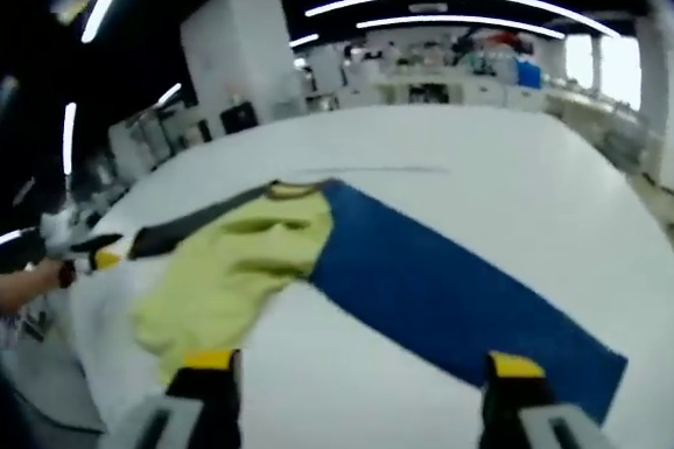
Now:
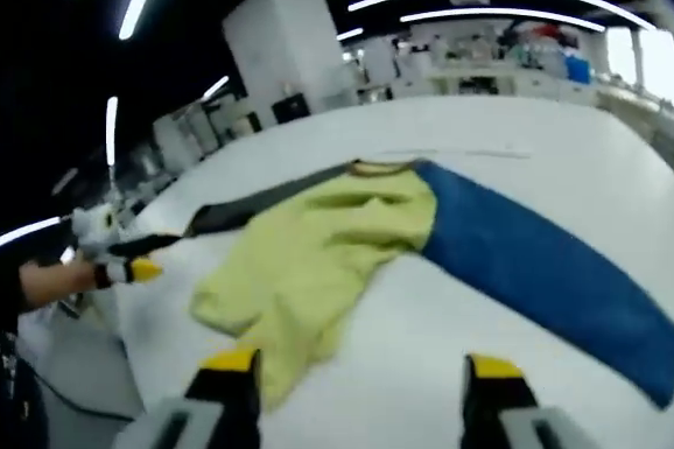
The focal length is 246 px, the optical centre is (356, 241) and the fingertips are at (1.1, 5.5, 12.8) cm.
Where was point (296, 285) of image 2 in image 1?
[203, 311]
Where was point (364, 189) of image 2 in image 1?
[271, 214]
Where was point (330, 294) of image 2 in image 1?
[227, 322]
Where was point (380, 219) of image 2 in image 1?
[276, 247]
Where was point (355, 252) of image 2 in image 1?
[252, 280]
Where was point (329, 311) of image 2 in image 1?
[225, 339]
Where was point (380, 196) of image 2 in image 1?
[283, 221]
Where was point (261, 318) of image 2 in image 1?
[177, 341]
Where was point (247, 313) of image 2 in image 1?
[168, 335]
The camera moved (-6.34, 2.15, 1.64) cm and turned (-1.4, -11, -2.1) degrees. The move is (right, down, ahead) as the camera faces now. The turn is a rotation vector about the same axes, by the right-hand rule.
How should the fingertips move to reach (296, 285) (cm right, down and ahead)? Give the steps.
Match in image 1: (203, 311)
Lens distortion: too large to triangulate
Depth ≈ 24.2 cm
Right of the camera ≈ -6.1 cm
Down from the camera ≈ 4.4 cm
Offset = (right, down, depth) - fingertips = (-6.1, 4.4, 24.2) - (1.1, 5.5, 12.8) = (-7.2, -1.1, 11.4) cm
Between the fingers? no
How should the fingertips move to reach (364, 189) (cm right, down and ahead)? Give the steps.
Match in image 1: (271, 214)
Lens distortion: too large to triangulate
Depth ≈ 32.9 cm
Right of the camera ≈ 1.0 cm
Down from the camera ≈ -7.1 cm
Offset = (right, down, depth) - fingertips = (1.0, -7.1, 32.9) - (1.1, 5.5, 12.8) = (-0.1, -12.6, 20.1) cm
Between the fingers? no
